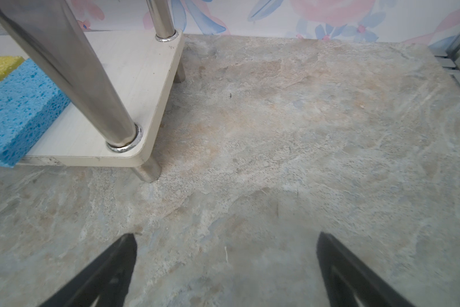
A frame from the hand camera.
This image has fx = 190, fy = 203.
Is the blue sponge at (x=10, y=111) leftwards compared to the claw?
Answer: Yes
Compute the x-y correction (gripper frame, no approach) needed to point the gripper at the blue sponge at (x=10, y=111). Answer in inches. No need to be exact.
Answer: 8 left / 1 up
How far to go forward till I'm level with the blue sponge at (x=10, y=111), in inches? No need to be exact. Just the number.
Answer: 4
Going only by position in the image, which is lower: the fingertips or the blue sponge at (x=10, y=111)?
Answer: The fingertips
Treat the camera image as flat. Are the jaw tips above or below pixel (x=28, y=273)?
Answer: Above
